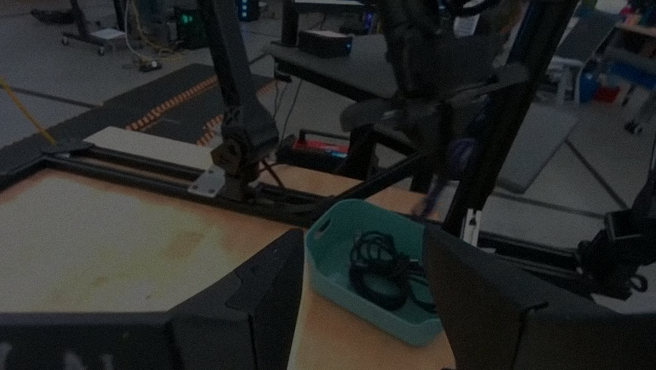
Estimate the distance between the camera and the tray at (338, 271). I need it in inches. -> 19.0 inches.
